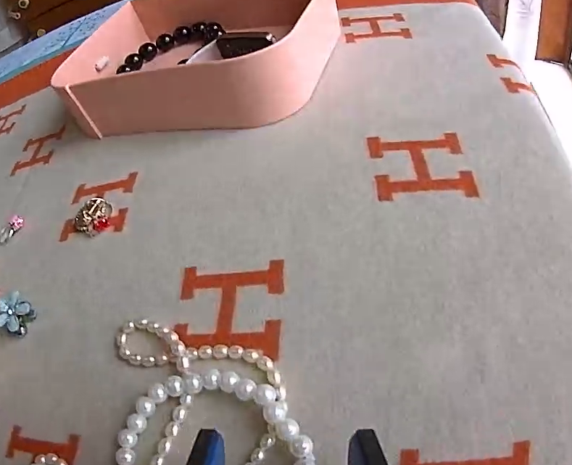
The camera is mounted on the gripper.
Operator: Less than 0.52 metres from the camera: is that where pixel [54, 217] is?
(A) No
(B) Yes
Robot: (B)
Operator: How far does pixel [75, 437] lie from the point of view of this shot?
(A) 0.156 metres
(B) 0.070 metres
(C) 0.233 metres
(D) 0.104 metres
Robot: (A)
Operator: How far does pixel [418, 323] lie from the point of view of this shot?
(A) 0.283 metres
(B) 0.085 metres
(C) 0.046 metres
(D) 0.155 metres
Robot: (D)
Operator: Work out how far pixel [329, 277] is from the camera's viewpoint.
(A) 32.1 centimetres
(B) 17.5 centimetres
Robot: (B)
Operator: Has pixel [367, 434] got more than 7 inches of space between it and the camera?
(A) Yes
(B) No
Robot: (B)
